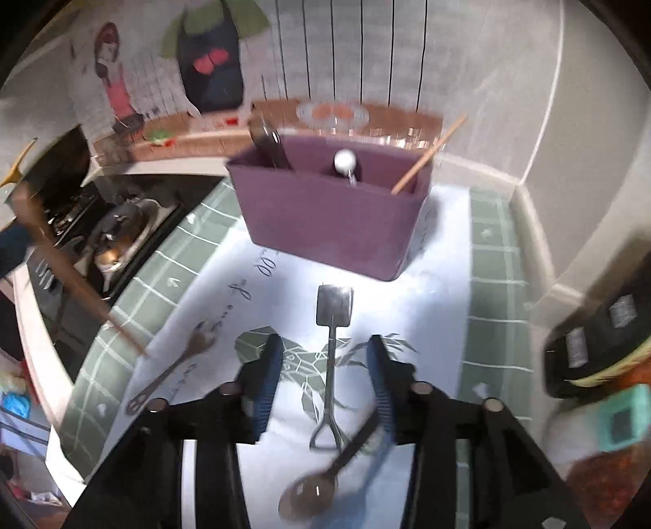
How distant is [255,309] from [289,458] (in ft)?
0.484

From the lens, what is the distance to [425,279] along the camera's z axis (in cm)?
25.3

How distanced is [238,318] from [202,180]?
0.302 metres

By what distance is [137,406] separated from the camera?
0.178m

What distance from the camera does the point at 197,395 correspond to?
7.43 inches

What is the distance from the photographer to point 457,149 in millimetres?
298

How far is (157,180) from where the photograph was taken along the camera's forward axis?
0.434 m

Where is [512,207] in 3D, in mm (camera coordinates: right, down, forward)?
(282, -104, 289)

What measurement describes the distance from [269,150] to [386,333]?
0.226 metres

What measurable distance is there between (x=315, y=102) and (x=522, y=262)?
365mm

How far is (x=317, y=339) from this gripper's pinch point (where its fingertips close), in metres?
0.098

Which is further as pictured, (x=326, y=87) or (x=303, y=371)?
(x=326, y=87)

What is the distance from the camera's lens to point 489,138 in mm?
259

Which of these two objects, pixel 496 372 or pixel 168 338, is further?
pixel 168 338

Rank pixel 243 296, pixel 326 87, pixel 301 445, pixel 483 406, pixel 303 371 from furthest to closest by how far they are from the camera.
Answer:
pixel 326 87
pixel 243 296
pixel 303 371
pixel 301 445
pixel 483 406

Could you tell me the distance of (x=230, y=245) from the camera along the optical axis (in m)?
0.298

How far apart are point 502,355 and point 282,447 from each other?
21.4cm

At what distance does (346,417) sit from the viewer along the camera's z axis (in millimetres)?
181

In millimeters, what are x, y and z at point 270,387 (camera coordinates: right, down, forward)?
(-20, 41, 85)

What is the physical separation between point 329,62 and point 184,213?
1.042ft

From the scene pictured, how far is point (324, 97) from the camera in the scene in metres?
0.310

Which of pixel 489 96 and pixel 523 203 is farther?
pixel 523 203

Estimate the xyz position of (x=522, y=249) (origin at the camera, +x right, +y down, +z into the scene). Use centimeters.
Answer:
(24.7, -3.4, 24.0)

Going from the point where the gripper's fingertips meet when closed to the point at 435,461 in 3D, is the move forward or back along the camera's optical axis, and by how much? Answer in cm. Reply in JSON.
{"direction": "back", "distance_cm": 8.4}

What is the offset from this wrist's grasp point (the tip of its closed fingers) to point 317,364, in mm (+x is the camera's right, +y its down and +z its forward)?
(-8, 41, 81)

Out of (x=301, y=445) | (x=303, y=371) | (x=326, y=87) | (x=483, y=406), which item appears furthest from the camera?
(x=326, y=87)

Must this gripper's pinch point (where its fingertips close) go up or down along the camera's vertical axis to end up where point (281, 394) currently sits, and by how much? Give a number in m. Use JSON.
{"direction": "down", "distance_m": 0.064}
